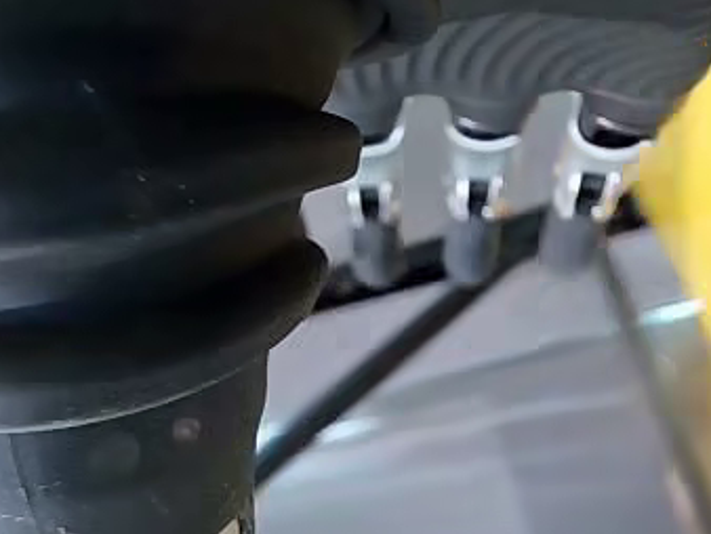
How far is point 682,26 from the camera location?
0.078 m

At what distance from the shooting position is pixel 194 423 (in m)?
0.067

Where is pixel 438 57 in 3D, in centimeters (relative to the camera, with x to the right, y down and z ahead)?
(1.2, -3.0, 9.5)

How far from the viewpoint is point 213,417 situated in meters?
0.069

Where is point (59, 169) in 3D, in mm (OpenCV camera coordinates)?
(-22, -7, 50)

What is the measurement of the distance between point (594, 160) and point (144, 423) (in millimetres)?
101

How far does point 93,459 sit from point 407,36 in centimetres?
5.5

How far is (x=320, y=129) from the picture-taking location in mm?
65

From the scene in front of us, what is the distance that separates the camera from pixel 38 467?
0.063m

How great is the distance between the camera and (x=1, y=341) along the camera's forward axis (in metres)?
0.057

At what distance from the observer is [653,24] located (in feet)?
0.257

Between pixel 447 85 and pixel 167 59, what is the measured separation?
5.8 cm

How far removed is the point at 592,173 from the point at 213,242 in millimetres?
98

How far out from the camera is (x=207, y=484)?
0.071 metres

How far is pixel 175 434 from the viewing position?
66mm

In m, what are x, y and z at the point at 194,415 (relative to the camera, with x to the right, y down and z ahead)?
(-0.017, 0.016, 0.067)
